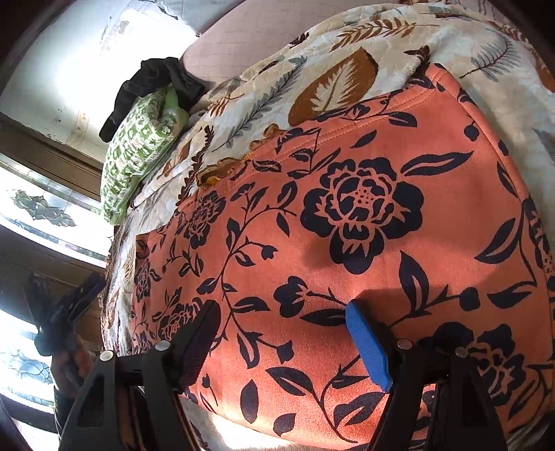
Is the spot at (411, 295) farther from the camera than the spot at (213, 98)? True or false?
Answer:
False
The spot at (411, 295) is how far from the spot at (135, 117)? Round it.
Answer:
68 cm
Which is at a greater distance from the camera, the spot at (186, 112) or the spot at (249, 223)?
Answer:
The spot at (186, 112)
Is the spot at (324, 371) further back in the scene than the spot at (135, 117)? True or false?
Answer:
False
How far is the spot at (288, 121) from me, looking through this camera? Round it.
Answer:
24 cm
